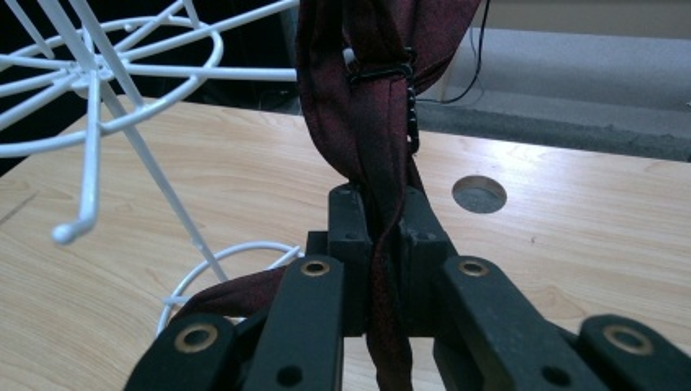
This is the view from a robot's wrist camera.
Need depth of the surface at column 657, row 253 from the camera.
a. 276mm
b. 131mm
a.
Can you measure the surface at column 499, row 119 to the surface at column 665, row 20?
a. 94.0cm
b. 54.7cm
b.
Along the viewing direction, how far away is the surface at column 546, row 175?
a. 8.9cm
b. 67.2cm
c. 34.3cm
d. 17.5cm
c.
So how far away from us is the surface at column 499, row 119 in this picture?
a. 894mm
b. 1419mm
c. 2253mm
b.
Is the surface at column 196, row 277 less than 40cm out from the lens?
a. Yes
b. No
a.
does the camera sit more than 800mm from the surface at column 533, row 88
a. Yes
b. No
a.
